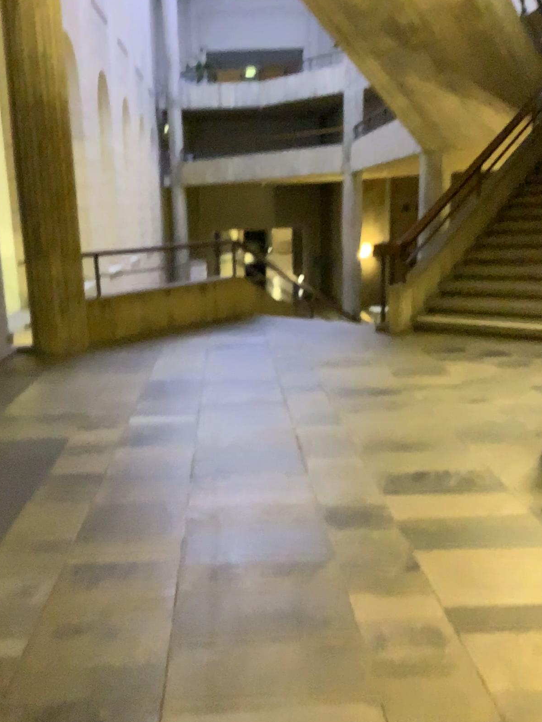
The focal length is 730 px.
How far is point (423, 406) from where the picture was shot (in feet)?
16.3

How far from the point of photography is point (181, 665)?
7.16ft

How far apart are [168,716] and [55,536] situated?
4.27 feet

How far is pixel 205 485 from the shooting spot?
3625 millimetres

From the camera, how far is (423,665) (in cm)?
217

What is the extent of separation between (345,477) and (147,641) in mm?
1619

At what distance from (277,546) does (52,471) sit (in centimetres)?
149

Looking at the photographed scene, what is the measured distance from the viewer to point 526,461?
388cm

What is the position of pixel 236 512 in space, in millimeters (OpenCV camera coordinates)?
(-159, 691, 3300)

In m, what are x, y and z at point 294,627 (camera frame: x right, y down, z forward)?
(0.08, 0.88, 2.37)

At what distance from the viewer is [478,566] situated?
276 centimetres

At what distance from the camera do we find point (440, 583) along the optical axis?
2.64 meters

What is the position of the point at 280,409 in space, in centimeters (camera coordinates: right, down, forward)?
(6, 33, 489)

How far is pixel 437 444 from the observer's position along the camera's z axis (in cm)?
420

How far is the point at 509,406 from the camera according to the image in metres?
4.91
